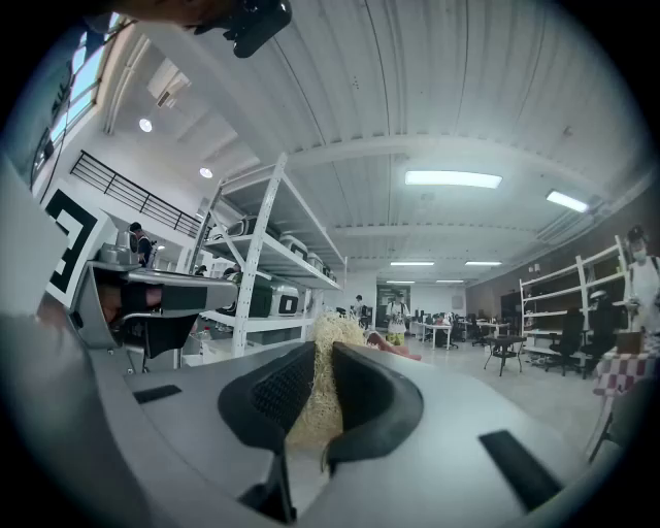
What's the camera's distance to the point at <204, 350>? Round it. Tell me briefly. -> The point at <204, 350> sits 30 in from the camera.
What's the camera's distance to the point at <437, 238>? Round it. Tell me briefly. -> The point at <437, 238> sits 126 in from the camera.
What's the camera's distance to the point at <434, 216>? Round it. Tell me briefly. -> The point at <434, 216> sits 98 in from the camera.
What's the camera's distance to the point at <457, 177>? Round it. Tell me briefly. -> The point at <457, 177> sits 49 in from the camera.
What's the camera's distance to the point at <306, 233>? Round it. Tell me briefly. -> The point at <306, 233> sits 62 in from the camera.
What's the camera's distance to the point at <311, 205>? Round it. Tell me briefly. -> The point at <311, 205> sits 108 in from the camera.
